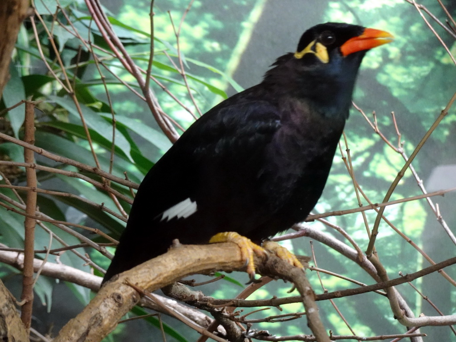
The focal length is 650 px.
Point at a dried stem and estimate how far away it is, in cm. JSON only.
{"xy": [30, 219], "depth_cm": 48.2}
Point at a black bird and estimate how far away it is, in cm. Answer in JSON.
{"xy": [253, 152], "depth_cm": 48.5}
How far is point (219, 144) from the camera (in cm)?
49.6
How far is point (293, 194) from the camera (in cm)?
49.3
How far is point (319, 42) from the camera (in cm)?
52.8
